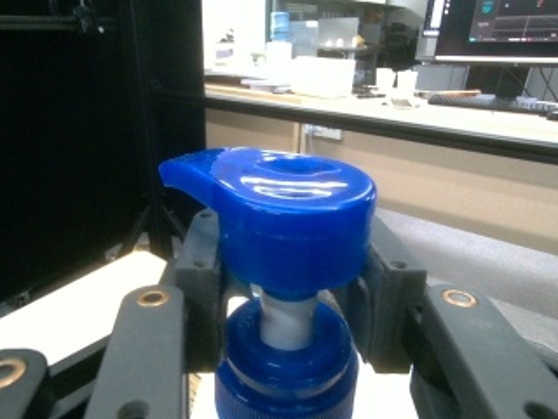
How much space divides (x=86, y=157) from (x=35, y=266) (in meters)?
0.441

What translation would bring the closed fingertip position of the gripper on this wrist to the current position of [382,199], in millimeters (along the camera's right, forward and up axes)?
(404, 1416, 44)

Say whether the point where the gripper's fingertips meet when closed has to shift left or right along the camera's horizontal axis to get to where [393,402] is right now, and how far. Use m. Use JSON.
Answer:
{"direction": "right", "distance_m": 0.128}

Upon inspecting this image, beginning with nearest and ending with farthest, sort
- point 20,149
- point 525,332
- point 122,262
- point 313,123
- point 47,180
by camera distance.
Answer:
point 122,262 < point 313,123 < point 20,149 < point 47,180 < point 525,332

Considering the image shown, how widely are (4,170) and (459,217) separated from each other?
60.67 inches

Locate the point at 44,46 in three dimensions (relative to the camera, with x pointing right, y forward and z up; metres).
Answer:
(-0.746, 1.139, 0.520)

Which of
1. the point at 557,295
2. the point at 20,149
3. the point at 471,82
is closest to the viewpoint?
the point at 20,149

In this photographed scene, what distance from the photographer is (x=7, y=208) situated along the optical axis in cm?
118.2

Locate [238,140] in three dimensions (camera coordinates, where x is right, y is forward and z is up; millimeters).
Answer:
(-204, 1845, 337)

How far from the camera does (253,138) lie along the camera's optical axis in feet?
5.860

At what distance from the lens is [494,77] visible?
162.4cm

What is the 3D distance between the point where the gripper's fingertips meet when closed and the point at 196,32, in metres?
1.290

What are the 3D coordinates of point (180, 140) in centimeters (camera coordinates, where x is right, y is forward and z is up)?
(-38.0, 143.0, 26.5)

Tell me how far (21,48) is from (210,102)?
594 millimetres

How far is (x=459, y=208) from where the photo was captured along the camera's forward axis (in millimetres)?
1376

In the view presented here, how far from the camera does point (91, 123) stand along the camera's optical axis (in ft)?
4.364

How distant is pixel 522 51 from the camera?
1410mm

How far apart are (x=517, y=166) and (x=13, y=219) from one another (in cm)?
164.1

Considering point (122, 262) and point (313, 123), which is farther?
point (313, 123)

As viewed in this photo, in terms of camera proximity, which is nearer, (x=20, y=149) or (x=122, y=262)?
(x=122, y=262)

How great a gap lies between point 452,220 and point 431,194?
118 mm

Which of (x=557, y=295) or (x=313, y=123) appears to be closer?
(x=313, y=123)

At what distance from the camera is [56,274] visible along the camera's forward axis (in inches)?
55.01

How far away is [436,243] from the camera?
6.307 feet

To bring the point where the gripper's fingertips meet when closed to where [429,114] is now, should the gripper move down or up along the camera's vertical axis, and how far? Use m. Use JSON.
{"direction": "up", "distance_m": 0.314}

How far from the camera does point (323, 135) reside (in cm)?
156.2

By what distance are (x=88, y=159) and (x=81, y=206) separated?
0.186m
